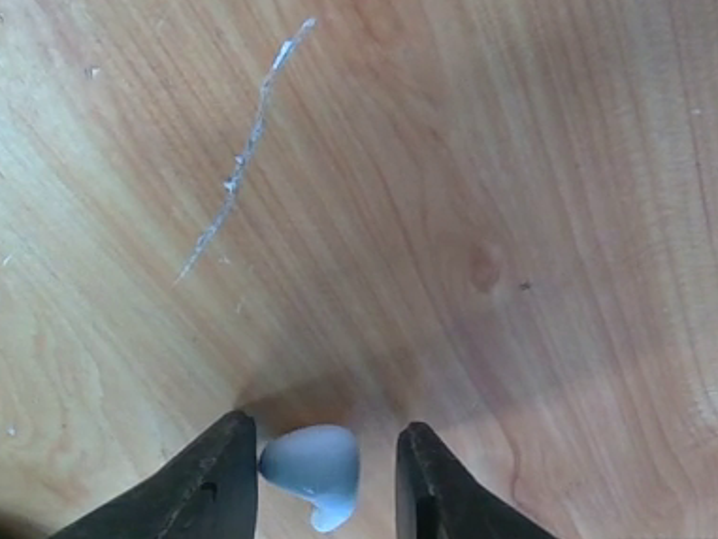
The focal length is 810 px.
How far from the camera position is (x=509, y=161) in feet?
0.40

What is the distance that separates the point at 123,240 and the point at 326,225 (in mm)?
31

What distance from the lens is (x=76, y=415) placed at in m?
0.14

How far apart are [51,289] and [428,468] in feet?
0.21

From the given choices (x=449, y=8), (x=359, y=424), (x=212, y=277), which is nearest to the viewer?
(x=449, y=8)

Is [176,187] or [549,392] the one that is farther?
[549,392]

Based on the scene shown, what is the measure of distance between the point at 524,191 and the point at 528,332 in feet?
0.09

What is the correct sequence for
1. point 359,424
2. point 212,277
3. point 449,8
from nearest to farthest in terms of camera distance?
point 449,8
point 212,277
point 359,424

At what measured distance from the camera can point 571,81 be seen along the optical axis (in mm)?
116

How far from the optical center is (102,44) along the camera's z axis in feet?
0.35

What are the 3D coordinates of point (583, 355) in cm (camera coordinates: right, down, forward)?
(4.1, 1.6, 14.6)

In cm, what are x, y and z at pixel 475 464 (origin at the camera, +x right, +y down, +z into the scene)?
(2.4, 3.9, 16.0)

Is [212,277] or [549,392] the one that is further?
[549,392]

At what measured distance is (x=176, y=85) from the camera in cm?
11.0

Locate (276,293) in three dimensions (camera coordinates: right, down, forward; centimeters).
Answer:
(-1.3, 0.4, 13.1)

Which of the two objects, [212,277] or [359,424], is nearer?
[212,277]

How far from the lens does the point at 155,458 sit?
5.93 inches

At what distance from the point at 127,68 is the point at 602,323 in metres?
0.09

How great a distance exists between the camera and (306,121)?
0.377 ft

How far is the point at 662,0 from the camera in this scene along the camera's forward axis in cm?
11.0

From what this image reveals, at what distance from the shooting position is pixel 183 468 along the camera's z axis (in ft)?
0.37

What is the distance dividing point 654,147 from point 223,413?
85 mm
